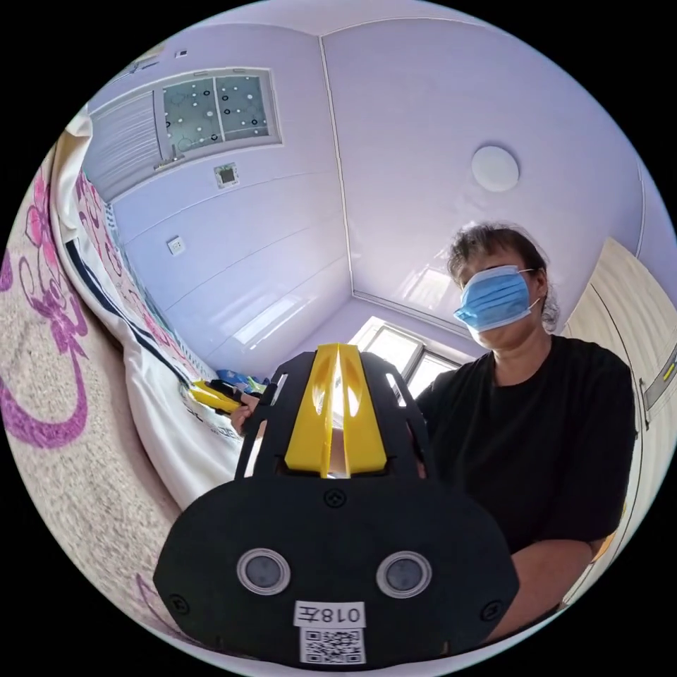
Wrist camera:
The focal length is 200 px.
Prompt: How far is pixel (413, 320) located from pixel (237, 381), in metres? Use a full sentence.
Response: A string stretched from pixel (413, 320) to pixel (237, 381) would measure 2.624 m.

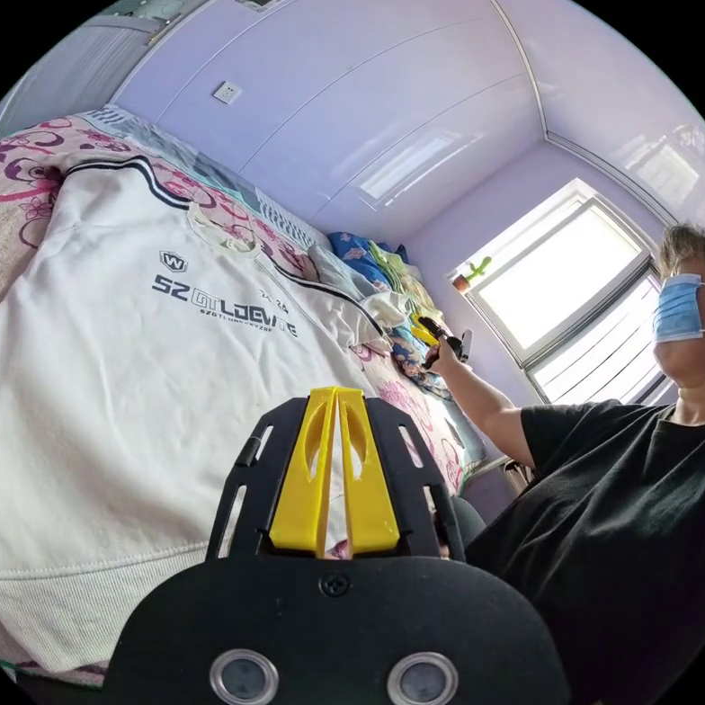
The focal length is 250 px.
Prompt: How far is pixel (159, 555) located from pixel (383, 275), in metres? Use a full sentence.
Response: A string stretched from pixel (159, 555) to pixel (383, 275) would measure 1.747 m.

